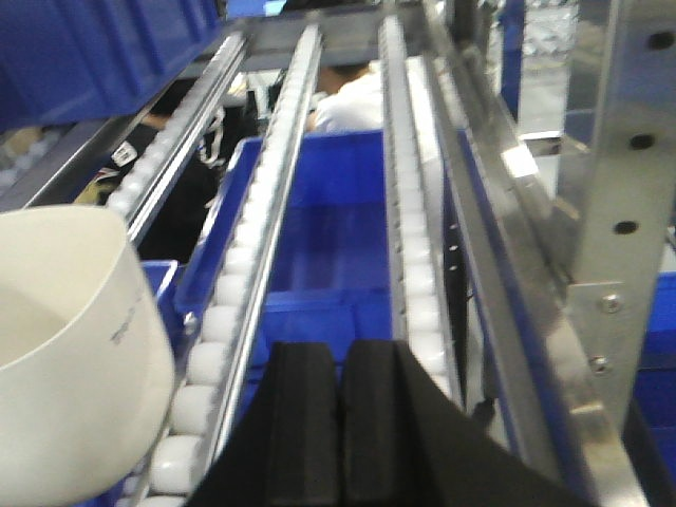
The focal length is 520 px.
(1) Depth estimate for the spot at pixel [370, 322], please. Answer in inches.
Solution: 28.3 inches
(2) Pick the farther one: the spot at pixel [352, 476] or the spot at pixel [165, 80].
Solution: the spot at pixel [165, 80]
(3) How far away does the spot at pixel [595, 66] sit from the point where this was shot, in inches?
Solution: 10.4 inches
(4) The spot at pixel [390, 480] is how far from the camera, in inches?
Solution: 3.1 inches
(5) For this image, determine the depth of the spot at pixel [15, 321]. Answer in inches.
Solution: 13.5 inches
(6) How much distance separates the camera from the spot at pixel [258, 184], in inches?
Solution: 20.8 inches
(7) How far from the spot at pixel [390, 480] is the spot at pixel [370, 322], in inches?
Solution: 25.5 inches
